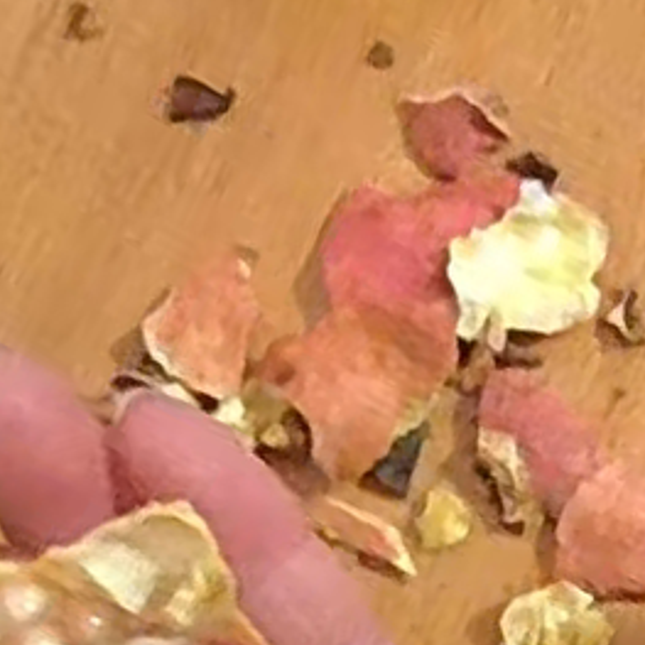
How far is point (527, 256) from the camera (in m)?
0.218
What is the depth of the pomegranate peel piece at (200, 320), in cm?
22.4
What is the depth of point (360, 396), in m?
0.213
